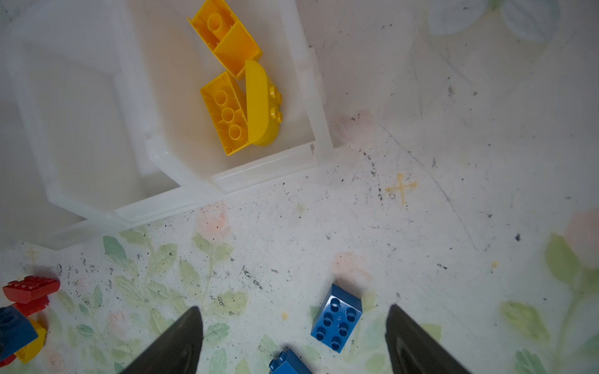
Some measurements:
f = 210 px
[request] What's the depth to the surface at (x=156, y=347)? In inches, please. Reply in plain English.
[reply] The distance from the camera to the surface at (x=156, y=347) comes out to 2.7 in.
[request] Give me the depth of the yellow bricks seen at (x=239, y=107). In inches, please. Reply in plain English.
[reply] The distance between the lens and the yellow bricks seen at (x=239, y=107) is 7.8 in.
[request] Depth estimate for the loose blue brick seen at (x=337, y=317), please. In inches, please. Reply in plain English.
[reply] The loose blue brick seen at (x=337, y=317) is at a depth of 7.7 in.
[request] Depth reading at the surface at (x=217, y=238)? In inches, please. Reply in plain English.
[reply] The camera is separated from the surface at (x=217, y=238) by 9.5 in.
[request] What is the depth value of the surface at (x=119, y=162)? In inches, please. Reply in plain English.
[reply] Looking through the camera, the surface at (x=119, y=162) is about 9.2 in away.
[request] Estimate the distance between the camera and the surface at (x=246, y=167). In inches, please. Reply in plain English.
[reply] The camera is separated from the surface at (x=246, y=167) by 6.8 in.
